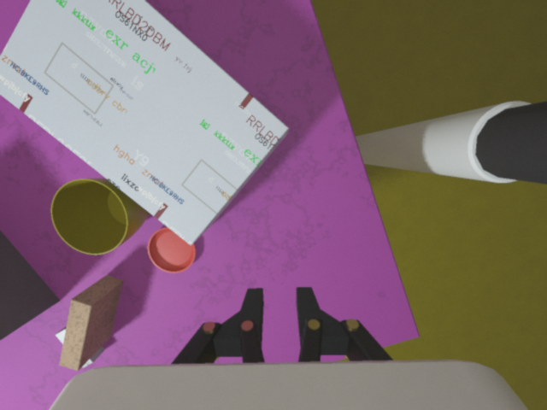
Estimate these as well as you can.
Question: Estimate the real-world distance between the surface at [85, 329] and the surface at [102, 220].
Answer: about 131 millimeters

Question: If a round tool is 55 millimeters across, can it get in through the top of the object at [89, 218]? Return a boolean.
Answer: true

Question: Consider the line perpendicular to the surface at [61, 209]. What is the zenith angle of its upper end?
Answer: about 87 deg

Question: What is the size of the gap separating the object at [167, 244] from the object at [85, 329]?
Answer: about 59 millimeters

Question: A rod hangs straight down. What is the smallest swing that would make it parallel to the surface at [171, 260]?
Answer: about 89 deg

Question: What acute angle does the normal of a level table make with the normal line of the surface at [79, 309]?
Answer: about 0 deg

